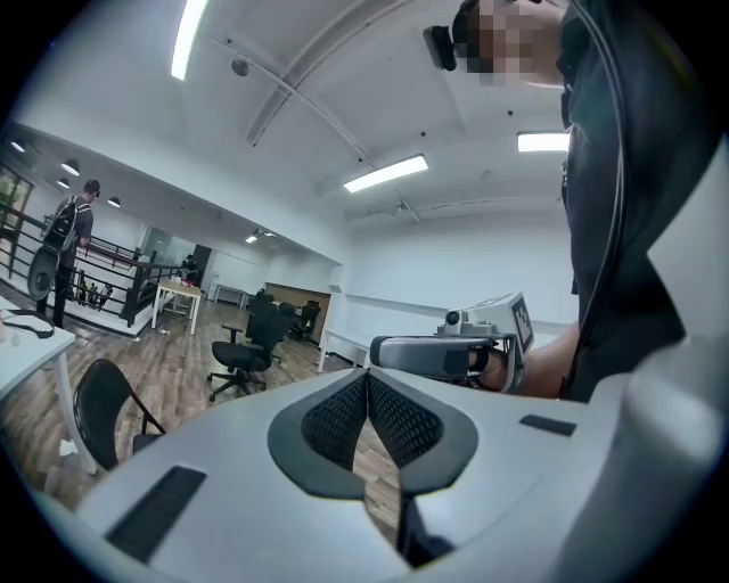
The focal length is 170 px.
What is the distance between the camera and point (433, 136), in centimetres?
164.7 centimetres.

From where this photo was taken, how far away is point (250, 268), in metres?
5.390 metres.

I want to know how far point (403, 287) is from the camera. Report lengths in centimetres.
300.7 centimetres.

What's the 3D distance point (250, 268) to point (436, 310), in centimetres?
597.8 centimetres.

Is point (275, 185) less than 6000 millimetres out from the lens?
Yes.

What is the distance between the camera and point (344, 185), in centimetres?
225.0 centimetres.

